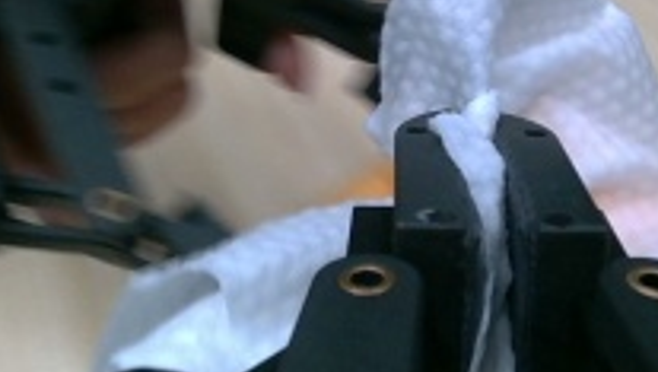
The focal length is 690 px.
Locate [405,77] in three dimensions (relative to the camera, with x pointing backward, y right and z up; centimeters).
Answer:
(-12.5, 1.4, 2.0)

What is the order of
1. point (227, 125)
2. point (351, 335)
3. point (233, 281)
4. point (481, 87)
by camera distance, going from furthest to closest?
1. point (227, 125)
2. point (481, 87)
3. point (233, 281)
4. point (351, 335)

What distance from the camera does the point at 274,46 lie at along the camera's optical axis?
0.20 metres

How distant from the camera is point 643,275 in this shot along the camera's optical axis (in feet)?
0.22

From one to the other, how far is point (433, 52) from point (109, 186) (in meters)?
0.06

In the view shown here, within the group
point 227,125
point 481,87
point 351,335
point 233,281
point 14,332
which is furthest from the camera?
point 227,125

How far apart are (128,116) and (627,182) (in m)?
0.13

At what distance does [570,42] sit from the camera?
0.12 metres

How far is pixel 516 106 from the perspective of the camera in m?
0.13

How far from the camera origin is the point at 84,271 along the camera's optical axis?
0.26m

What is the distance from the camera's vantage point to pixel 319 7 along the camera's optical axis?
0.14m

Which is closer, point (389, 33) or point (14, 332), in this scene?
point (389, 33)

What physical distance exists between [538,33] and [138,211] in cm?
7.9

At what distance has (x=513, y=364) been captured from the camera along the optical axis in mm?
82

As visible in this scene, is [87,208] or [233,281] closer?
[233,281]

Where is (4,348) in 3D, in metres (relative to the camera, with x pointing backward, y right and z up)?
(-0.243, -0.105, -0.052)

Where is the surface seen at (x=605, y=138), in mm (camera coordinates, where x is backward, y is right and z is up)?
(-134, 56, 9)

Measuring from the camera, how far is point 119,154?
0.403ft

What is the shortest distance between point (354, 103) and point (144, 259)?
20.6 cm

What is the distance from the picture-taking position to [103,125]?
0.12m

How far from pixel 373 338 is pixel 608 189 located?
0.291 feet

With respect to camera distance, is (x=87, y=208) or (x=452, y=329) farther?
(x=87, y=208)
